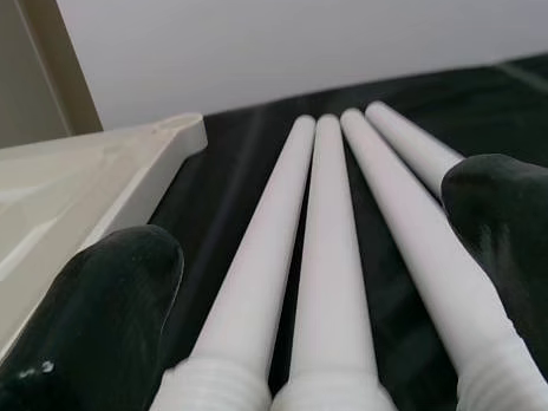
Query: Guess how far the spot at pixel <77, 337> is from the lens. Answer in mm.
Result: 62 millimetres
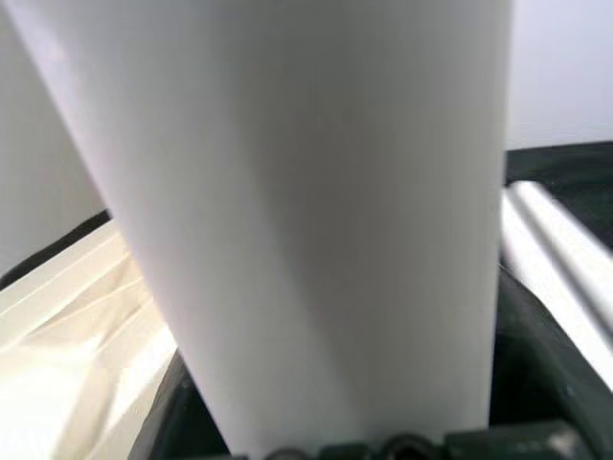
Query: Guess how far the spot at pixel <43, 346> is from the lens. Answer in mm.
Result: 320 millimetres
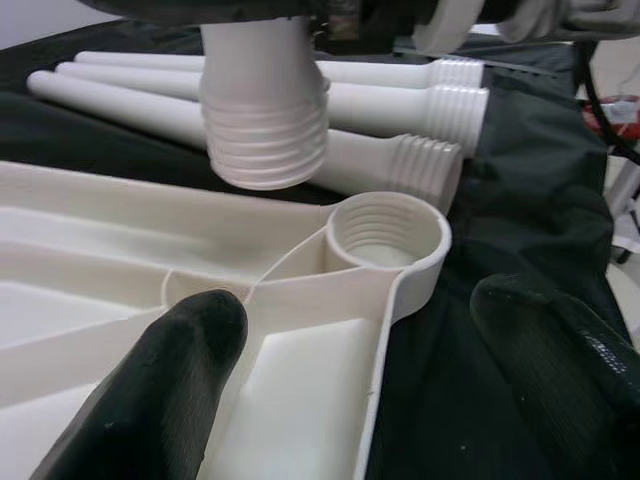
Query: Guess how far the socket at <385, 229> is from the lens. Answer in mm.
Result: 185 millimetres
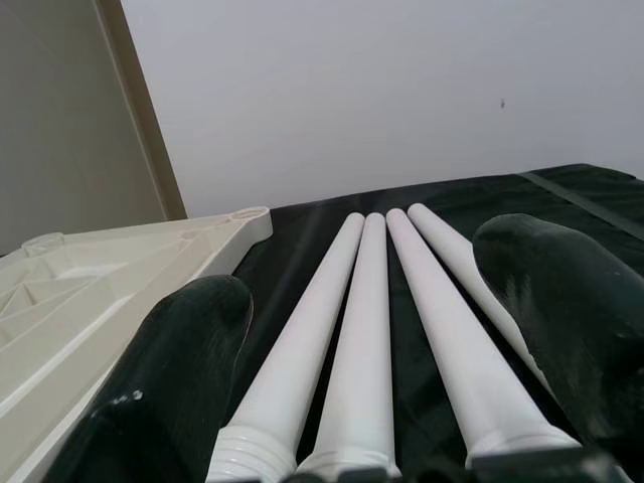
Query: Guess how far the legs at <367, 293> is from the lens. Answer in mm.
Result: 299 millimetres
